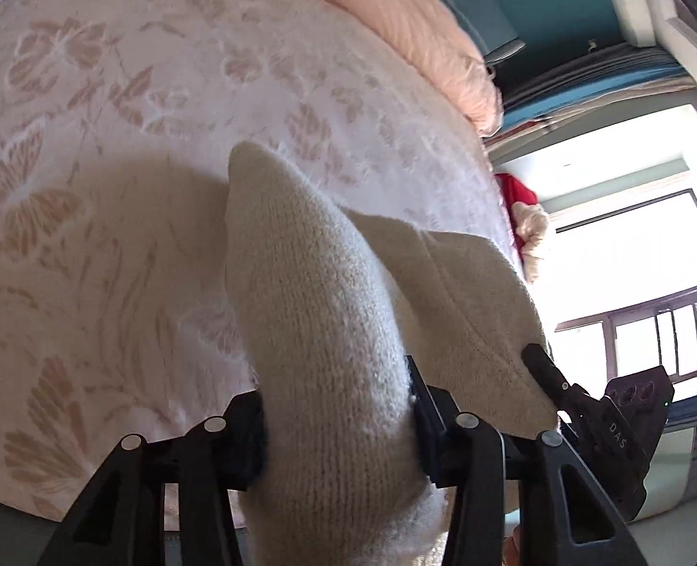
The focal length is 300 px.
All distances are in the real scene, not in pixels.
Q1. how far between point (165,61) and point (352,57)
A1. roughly 436 mm

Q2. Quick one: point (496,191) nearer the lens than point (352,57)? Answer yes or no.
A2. no

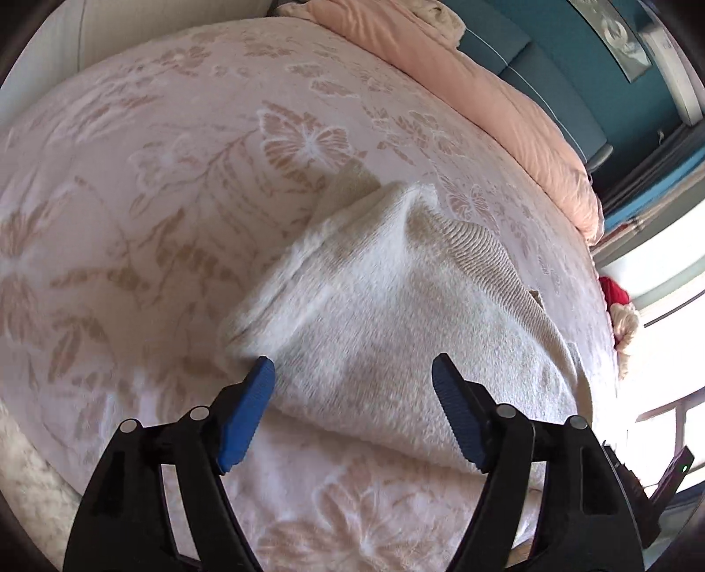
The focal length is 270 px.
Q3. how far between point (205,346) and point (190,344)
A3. roughly 9 mm

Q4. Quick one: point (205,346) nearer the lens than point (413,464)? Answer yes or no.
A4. yes

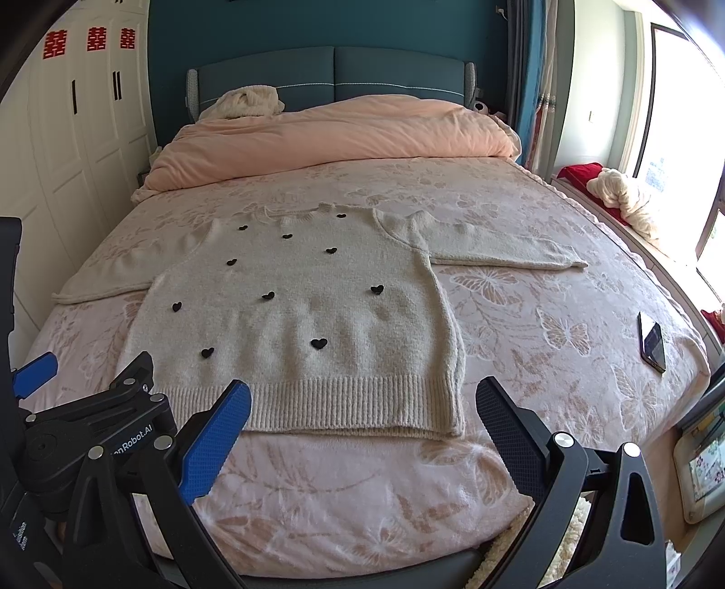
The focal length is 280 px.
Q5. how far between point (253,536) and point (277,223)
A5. roughly 479 mm

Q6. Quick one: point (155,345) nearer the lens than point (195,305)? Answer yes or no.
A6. yes

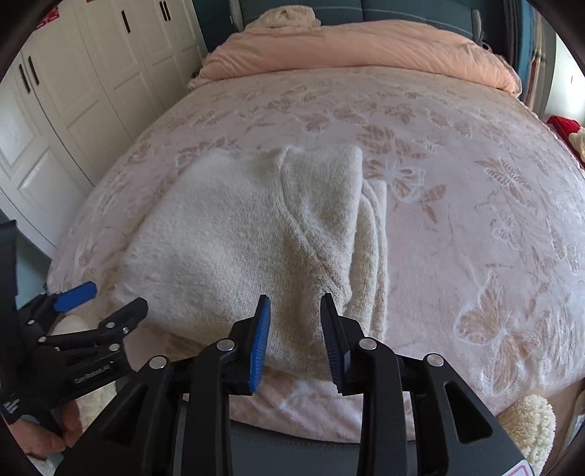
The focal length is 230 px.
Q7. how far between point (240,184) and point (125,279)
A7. roughly 149 mm

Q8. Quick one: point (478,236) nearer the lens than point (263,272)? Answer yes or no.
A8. no

